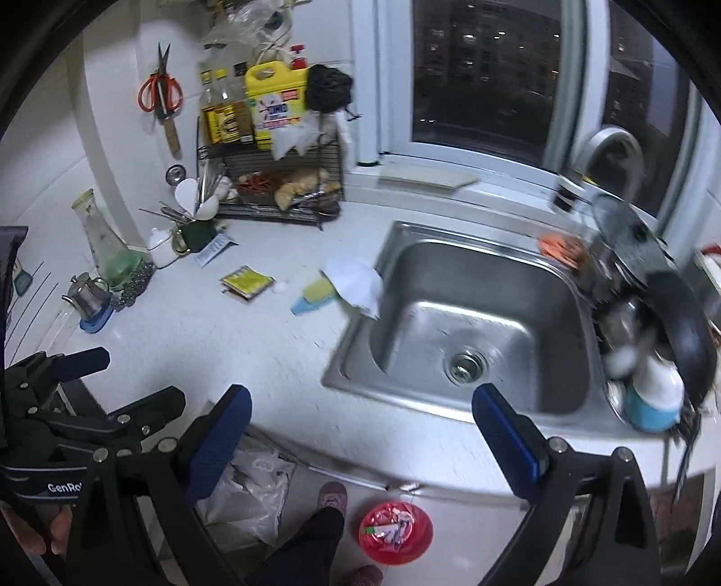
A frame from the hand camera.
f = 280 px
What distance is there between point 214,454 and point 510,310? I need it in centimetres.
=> 68.4 centimetres.
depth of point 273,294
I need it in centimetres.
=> 46.2 centimetres.
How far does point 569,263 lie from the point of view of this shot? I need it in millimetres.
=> 474 millimetres.
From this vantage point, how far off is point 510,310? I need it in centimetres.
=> 61.1 centimetres.
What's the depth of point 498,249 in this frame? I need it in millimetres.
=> 532 millimetres.
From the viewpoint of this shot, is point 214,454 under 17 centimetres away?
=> Yes.
